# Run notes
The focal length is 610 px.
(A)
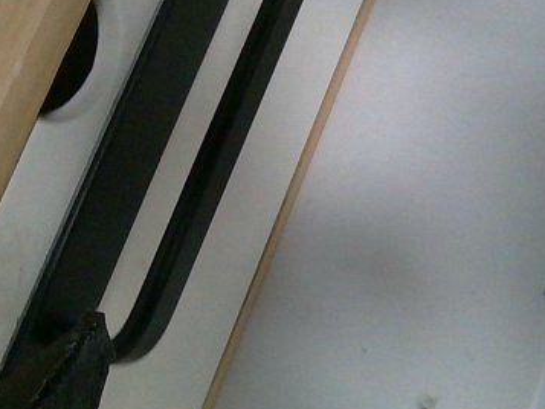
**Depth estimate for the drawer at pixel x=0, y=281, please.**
~16.2 cm

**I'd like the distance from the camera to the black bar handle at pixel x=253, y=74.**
~18.1 cm

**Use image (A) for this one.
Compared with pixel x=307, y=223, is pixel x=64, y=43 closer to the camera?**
Yep

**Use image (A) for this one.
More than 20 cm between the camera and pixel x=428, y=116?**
Yep

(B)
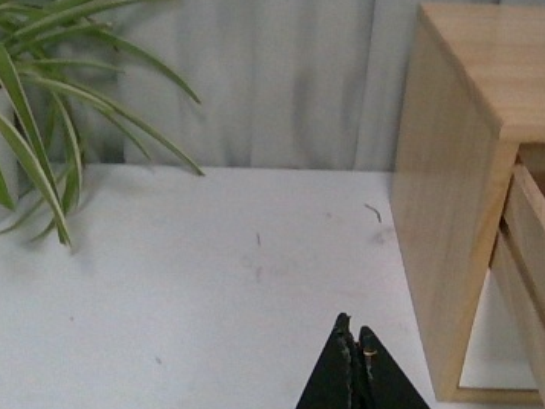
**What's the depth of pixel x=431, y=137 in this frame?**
~45.1 cm

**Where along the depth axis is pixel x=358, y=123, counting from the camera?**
~65.9 cm

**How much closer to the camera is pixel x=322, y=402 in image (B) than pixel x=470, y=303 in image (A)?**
21.8 cm

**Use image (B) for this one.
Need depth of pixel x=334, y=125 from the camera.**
~66.2 cm

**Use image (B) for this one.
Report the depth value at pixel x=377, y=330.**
~47.6 cm

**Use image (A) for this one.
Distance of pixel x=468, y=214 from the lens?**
~30.7 cm

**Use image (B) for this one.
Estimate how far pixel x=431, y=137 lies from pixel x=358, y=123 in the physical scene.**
~21.3 cm

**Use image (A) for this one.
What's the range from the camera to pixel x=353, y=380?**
~30.8 cm

